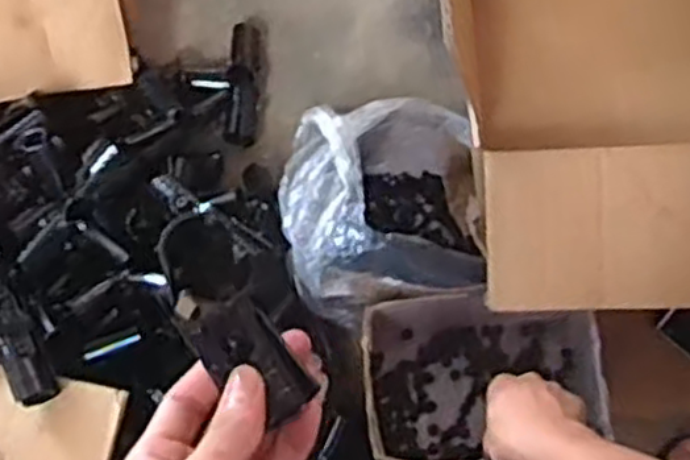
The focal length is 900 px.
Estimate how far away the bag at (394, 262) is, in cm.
85.2
